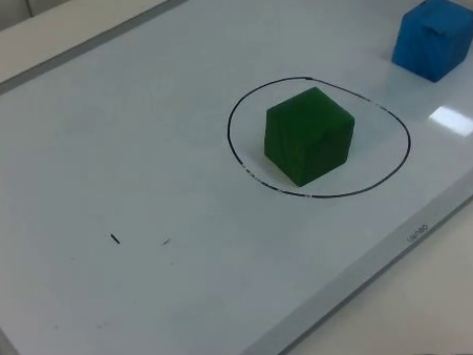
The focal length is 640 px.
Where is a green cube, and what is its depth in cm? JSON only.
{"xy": [309, 136], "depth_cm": 49.0}
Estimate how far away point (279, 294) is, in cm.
45.9
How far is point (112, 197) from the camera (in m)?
0.531
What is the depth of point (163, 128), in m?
0.584
